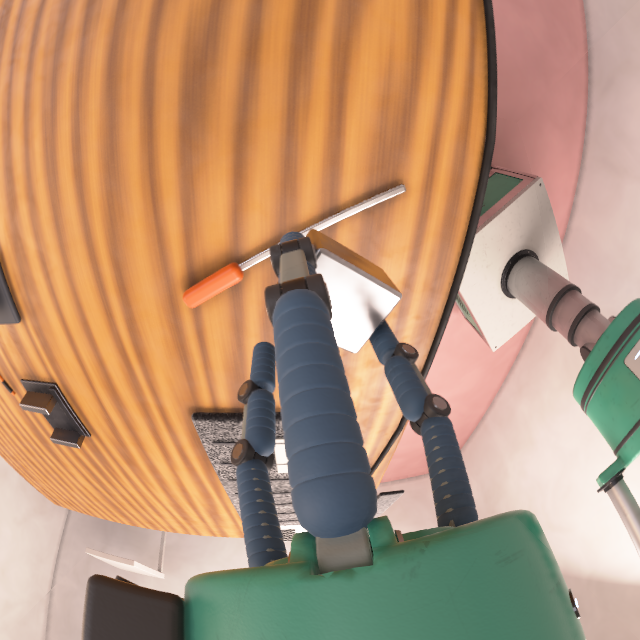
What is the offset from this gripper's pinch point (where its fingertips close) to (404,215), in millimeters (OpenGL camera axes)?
(99, 117, -130)

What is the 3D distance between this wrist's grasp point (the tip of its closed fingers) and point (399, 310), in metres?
0.229

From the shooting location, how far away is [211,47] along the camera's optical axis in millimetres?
180

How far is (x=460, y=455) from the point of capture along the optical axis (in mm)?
104

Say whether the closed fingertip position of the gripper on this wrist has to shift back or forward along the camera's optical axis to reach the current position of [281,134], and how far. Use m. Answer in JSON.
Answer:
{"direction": "forward", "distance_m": 0.068}

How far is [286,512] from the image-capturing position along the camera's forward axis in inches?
27.01

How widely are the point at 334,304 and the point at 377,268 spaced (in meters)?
0.045

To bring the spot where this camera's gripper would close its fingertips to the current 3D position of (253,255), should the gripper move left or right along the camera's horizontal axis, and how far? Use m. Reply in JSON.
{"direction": "left", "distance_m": 0.068}

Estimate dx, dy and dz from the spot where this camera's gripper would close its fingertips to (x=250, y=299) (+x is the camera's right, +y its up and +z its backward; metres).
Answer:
(-0.079, 0.024, -0.165)

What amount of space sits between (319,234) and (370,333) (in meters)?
0.067

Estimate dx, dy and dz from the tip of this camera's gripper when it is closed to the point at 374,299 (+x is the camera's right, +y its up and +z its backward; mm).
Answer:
(35, 11, 13)

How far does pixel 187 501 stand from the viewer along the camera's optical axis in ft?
2.133

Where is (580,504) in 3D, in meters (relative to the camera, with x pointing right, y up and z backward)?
(1.409, -0.998, -0.892)

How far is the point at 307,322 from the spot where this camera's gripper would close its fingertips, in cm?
10.6

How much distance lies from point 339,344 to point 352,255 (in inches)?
2.15

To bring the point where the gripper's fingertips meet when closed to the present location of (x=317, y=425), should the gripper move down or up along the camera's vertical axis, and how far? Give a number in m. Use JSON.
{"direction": "down", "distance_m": 0.020}

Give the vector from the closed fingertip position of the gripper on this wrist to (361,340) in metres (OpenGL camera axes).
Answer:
(0.030, -0.013, -0.003)

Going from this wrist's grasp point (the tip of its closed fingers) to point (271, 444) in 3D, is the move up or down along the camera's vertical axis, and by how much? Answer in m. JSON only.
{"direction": "down", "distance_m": 0.061}

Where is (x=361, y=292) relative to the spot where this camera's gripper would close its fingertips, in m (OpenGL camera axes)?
(0.027, 0.015, 0.016)

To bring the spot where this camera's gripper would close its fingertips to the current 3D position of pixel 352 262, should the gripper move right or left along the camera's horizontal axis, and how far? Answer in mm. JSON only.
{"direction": "right", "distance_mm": 22}
